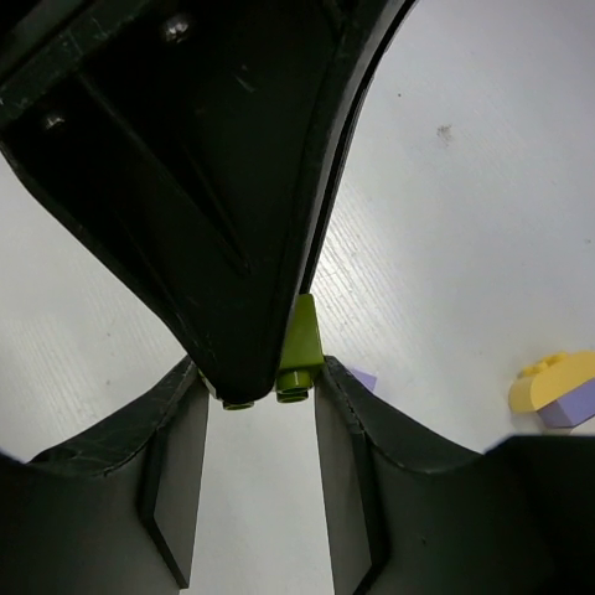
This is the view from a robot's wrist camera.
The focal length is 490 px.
distance gripper fingertips→the smooth lilac brick located at [575, 408]?
264 mm
